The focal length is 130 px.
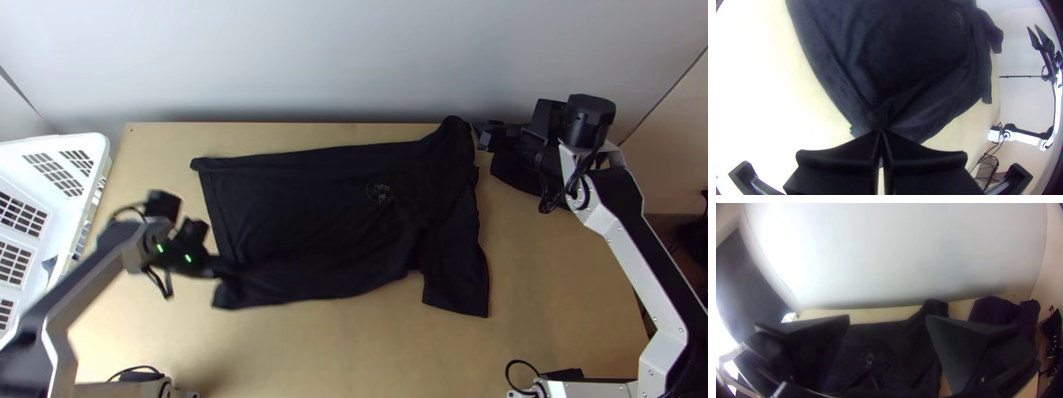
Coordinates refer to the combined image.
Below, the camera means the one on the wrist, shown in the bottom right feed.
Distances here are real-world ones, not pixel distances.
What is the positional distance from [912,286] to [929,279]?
0.083 metres

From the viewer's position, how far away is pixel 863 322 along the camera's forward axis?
498mm

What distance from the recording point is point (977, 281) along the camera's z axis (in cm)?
43.5

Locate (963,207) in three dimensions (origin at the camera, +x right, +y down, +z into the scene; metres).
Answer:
(0.225, -0.267, 0.246)

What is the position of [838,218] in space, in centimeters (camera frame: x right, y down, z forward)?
(-18.8, -29.1, 36.1)

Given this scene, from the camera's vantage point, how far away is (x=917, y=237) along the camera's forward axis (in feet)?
1.208

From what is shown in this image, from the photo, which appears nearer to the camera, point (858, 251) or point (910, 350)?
point (910, 350)

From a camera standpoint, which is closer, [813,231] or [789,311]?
[813,231]

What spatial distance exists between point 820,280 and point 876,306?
1.218 feet

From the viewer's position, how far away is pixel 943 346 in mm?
80

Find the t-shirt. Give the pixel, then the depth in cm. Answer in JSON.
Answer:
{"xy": [884, 349], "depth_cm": 35.4}

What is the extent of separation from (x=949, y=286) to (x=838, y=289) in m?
0.580

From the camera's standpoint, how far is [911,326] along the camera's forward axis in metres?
0.374

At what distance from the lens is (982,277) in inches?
16.36

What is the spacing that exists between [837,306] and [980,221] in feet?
3.037

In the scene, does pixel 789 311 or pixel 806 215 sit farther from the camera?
pixel 789 311

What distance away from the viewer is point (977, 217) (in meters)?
0.253

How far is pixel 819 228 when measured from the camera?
1.319 feet
